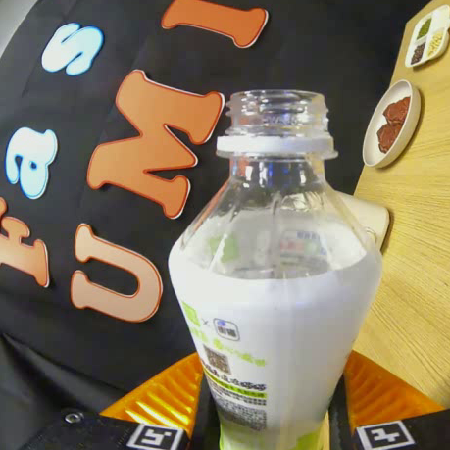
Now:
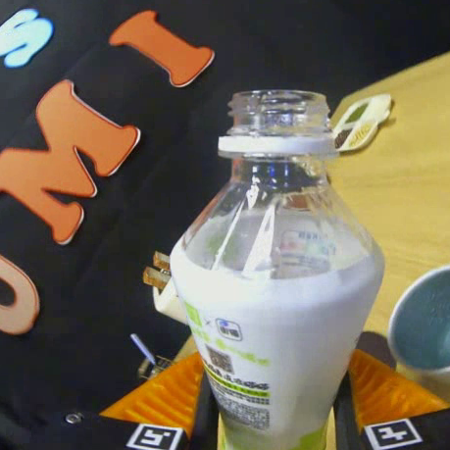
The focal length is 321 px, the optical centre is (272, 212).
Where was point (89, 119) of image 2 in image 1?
[170, 96]
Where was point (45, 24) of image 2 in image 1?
[91, 30]
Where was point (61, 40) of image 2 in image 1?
[114, 39]
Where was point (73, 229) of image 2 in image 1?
[182, 201]
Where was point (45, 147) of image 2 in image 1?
[136, 133]
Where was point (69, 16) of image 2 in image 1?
[111, 17]
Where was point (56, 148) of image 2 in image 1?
[147, 131]
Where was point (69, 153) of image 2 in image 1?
[161, 132]
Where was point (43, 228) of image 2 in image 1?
[154, 208]
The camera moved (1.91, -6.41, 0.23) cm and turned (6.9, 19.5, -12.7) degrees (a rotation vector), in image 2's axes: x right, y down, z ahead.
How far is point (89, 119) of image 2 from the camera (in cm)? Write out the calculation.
Match in image 1: (170, 96)
Lens distortion: too large to triangulate
Depth by eye ≈ 61.9 cm
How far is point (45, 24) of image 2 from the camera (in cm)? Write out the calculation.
Match in image 1: (91, 30)
Lens distortion: too large to triangulate
Depth by eye ≈ 56.7 cm
